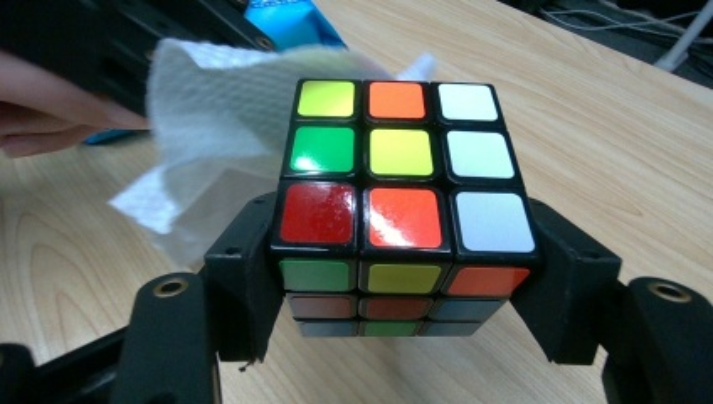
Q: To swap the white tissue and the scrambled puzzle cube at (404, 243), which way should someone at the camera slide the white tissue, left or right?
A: right
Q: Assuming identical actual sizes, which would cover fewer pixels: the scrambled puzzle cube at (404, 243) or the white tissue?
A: the white tissue
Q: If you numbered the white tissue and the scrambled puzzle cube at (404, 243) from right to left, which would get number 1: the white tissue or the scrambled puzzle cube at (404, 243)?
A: the scrambled puzzle cube
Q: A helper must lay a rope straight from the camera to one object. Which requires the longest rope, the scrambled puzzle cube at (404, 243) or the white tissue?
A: the white tissue
